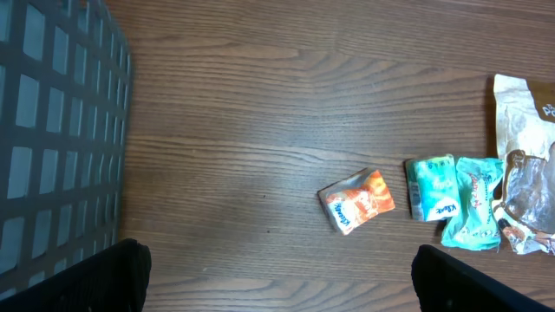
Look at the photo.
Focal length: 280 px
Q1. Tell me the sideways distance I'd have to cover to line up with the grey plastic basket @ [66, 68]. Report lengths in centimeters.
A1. 13.2 cm left.

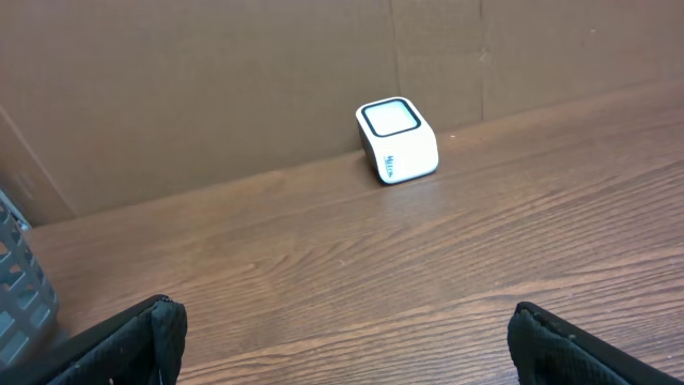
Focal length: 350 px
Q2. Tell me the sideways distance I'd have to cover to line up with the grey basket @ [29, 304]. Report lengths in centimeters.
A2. 28.2 cm left.

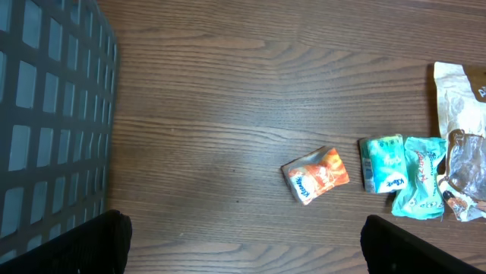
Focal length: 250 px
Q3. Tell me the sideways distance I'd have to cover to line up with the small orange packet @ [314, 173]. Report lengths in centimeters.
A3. 9.0 cm right.

